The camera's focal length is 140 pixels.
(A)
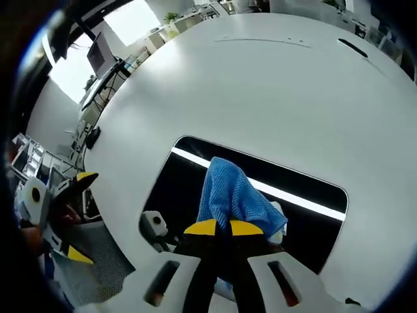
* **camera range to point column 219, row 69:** 250 millimeters.
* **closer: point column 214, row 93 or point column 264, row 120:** Point column 264, row 120.
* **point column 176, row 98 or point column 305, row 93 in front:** Point column 305, row 93.
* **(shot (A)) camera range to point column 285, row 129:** 154 millimeters.
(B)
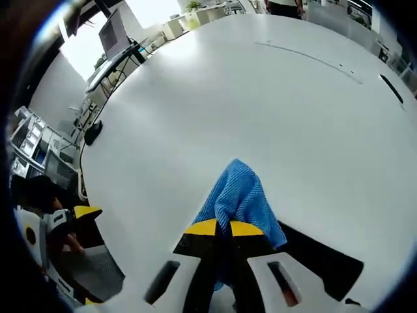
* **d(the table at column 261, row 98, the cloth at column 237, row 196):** 152 millimeters.
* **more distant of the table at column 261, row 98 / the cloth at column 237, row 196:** The table.
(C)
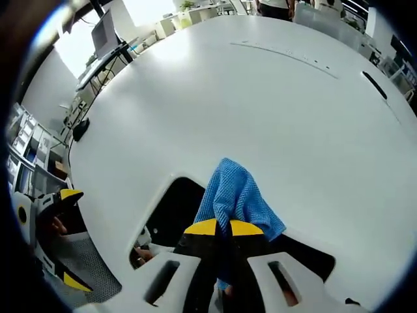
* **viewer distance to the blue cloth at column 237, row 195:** 115 millimeters.
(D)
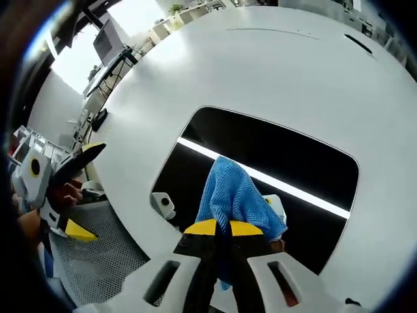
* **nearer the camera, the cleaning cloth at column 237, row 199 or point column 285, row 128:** The cleaning cloth at column 237, row 199.
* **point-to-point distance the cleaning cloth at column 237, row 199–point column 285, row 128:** 97 millimeters.
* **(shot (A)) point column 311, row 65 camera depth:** 184 millimeters.
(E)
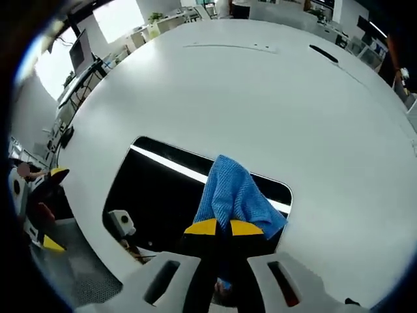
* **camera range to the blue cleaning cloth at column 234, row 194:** 113 millimeters.
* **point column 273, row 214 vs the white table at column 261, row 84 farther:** The white table at column 261, row 84.
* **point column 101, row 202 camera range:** 162 millimeters.
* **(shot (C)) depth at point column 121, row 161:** 195 millimeters.
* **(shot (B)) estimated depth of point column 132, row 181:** 191 millimeters.
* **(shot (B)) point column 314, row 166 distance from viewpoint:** 130 millimeters.
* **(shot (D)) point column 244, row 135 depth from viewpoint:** 156 millimeters.
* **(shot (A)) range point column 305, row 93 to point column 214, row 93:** 153 millimeters.
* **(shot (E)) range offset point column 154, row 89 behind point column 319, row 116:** 83 millimeters.
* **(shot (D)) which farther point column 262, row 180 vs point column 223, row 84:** Point column 223, row 84.
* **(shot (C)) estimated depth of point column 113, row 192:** 176 millimeters.
